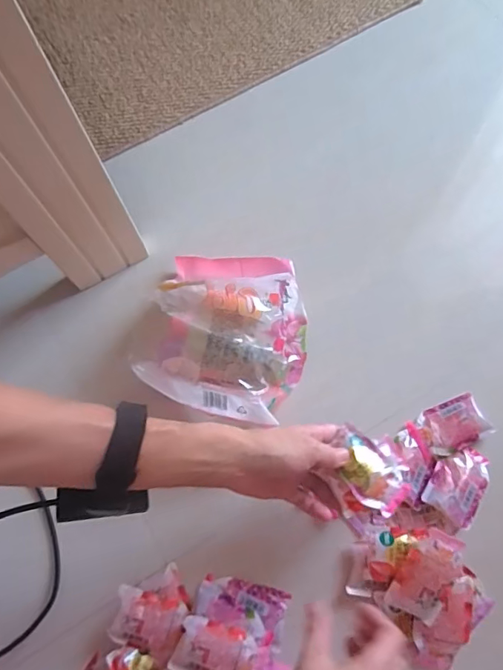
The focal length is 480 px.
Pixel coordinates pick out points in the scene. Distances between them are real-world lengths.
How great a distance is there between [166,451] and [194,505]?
0.181 metres

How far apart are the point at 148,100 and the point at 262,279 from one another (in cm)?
34.3

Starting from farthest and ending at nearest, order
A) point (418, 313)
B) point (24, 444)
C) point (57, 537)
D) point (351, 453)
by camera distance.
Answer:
point (418, 313) > point (57, 537) > point (351, 453) > point (24, 444)

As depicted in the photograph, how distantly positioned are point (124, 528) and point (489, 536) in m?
0.379

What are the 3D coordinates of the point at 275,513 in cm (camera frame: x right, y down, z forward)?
(2.6, 18.8, 51.1)

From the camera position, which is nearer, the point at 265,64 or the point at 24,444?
the point at 24,444

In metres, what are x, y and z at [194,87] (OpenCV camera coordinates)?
(-0.083, -0.363, 0.698)

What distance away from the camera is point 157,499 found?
0.520m

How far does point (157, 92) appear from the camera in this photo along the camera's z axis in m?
0.695

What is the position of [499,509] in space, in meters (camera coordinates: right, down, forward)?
(0.260, 0.183, 0.499)

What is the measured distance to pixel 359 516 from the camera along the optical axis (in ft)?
1.618

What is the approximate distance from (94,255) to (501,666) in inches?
23.46

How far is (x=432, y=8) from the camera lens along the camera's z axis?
71.2cm

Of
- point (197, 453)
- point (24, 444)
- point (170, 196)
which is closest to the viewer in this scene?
point (24, 444)

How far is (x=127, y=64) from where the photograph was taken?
72.1 centimetres

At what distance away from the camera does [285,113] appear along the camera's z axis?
2.186 feet

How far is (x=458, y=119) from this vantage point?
0.635 meters

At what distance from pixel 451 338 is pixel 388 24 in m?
0.500

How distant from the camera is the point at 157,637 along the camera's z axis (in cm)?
46.4

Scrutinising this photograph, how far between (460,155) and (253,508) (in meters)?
0.513

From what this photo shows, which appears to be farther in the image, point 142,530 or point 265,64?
point 265,64

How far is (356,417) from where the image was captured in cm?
53.3
